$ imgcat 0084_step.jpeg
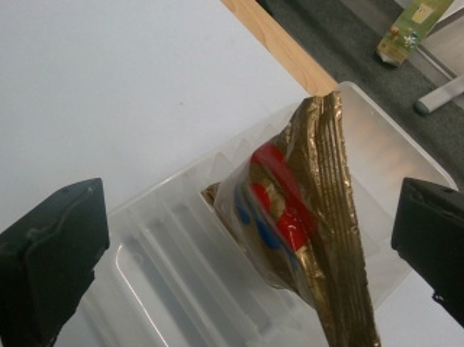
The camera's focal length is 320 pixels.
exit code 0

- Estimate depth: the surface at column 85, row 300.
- 9.2 inches.
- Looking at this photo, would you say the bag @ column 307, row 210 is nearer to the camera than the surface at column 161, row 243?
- Yes.
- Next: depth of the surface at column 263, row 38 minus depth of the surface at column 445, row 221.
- 13.0 inches.
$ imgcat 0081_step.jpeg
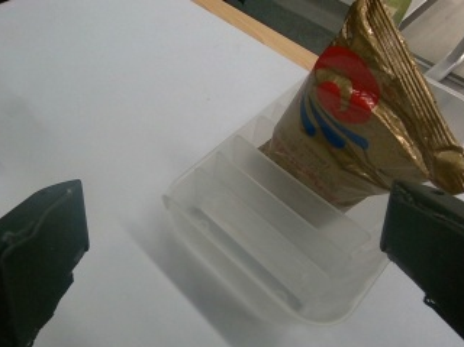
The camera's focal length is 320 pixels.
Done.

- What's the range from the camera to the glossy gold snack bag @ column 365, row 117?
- 6.1 inches.
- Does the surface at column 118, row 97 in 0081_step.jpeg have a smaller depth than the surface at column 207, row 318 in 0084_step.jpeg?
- No.
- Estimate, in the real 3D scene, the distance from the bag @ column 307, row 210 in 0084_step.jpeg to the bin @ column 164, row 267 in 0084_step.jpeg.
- 7.2 inches.
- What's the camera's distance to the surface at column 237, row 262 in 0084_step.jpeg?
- 10.5 inches.
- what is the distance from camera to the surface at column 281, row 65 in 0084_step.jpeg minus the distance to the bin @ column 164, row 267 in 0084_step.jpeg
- 4.4 inches.
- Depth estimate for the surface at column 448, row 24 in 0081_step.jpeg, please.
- 63.5 inches.
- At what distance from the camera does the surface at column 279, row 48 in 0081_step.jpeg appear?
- 18.1 inches.
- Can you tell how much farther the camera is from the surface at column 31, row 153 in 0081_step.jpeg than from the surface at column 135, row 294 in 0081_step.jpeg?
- 2.4 inches.
